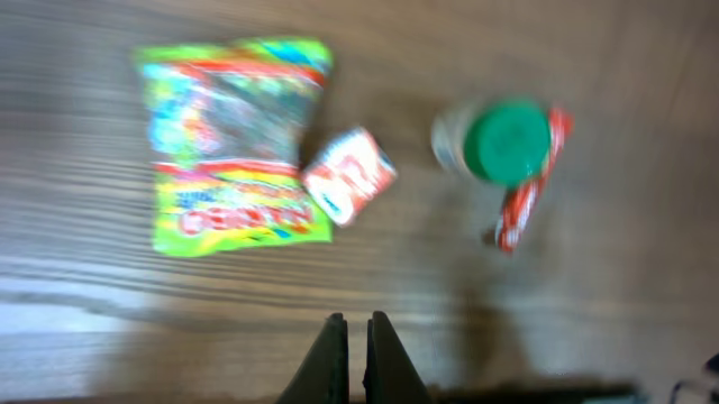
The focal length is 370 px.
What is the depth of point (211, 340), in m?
0.341
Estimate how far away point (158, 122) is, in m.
0.267
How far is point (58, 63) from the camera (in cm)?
27.1
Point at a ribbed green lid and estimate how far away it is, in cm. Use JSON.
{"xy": [508, 140], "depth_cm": 28.3}
